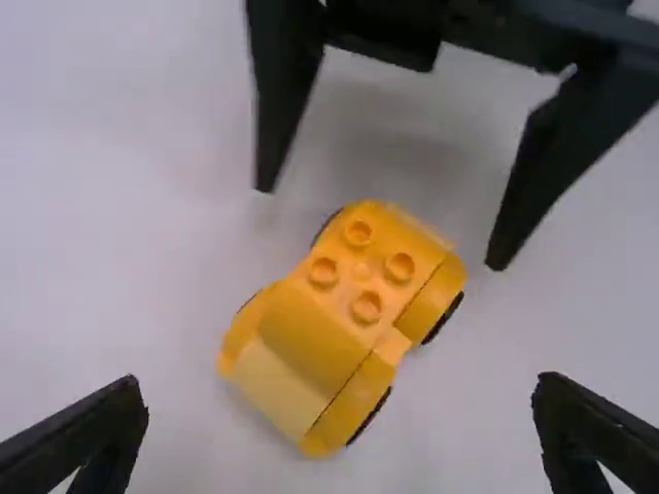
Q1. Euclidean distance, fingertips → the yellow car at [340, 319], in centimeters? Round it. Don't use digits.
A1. three centimetres

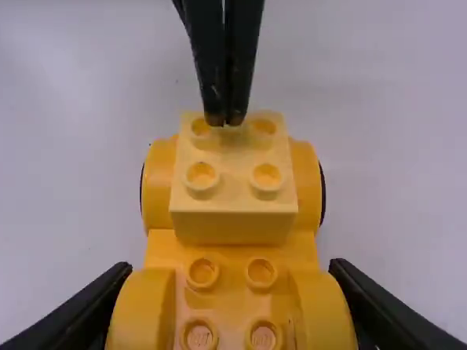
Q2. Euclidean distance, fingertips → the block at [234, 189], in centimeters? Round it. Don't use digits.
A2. three centimetres

